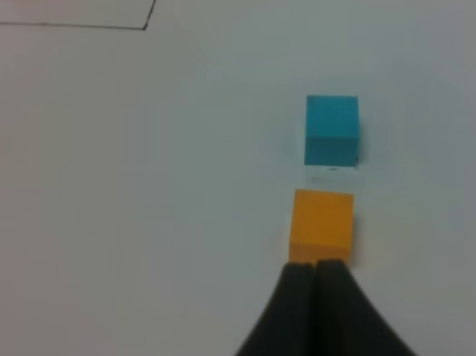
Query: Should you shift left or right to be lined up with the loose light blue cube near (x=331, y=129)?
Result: Should be right.
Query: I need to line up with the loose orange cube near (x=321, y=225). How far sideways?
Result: Something like 0.024m right.
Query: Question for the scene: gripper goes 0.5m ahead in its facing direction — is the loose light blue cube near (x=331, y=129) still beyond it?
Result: No
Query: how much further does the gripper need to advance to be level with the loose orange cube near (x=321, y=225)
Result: 0.214m ahead.
